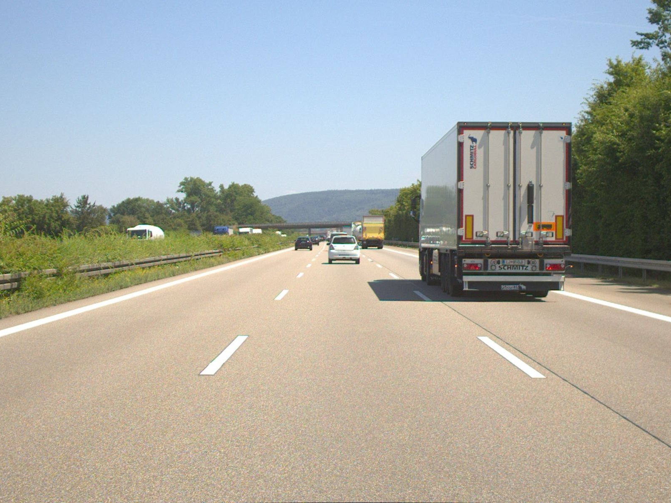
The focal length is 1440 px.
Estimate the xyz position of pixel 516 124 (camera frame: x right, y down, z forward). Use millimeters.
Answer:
(3958, -2752, 31340)

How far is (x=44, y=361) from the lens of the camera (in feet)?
55.8

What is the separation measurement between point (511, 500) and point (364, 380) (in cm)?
674

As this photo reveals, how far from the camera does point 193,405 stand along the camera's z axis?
1263cm

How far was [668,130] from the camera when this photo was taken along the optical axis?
51741 mm

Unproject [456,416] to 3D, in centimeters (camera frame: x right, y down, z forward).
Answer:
(102, 138, 1211)

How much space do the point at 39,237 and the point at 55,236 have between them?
38 centimetres

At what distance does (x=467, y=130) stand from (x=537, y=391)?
788 inches

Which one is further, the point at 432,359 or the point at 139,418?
the point at 432,359

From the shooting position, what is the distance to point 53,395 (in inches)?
533

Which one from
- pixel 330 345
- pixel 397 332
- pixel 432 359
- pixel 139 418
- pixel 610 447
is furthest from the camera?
pixel 397 332

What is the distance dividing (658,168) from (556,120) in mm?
23344

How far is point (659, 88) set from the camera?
5432 centimetres

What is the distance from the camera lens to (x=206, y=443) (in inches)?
411

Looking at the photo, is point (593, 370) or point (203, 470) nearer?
point (203, 470)

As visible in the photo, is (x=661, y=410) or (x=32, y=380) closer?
(x=661, y=410)

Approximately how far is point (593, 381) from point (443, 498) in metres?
6.91

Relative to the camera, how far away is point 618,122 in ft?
194

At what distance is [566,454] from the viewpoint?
10013 millimetres

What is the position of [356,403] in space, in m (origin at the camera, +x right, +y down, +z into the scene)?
(0.19, 1.35, 12.90)

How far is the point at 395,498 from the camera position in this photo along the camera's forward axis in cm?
830

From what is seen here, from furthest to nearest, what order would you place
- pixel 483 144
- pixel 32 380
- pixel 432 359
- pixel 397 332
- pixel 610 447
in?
1. pixel 483 144
2. pixel 397 332
3. pixel 432 359
4. pixel 32 380
5. pixel 610 447

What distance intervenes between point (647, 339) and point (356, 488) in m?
13.1
